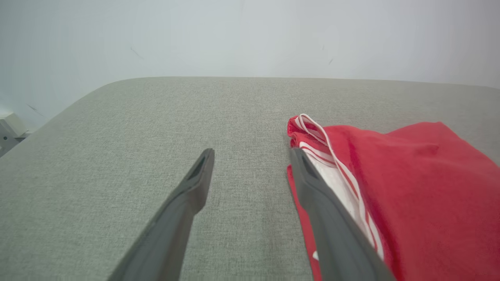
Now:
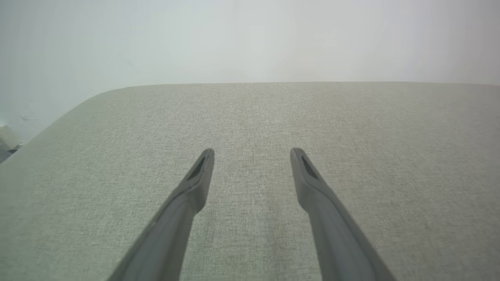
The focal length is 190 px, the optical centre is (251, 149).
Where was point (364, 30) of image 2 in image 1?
[363, 30]
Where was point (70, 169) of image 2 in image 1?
[88, 147]
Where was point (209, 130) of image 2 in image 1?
[215, 116]
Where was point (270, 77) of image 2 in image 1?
[272, 73]
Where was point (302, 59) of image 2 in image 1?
[303, 57]
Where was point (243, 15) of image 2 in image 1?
[247, 12]
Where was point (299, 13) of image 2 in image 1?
[301, 12]
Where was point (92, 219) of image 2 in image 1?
[111, 186]
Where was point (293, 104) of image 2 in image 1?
[293, 96]
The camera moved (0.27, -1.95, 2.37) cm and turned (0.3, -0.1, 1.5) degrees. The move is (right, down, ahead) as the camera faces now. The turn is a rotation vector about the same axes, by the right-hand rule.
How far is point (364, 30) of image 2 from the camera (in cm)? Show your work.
Match in image 1: (363, 30)
Lens distortion: small
Corrected for the turn = (363, 30) rotated by (-0.3, 0.1, -1.5) degrees = (360, 28)
Shift in x = 360 − 364 = -4 px, too small to triangulate
Depth ≈ 50.7 cm
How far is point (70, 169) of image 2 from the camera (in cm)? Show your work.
Match in image 1: (88, 147)
Lens distortion: too large to triangulate
Depth ≈ 20.5 cm
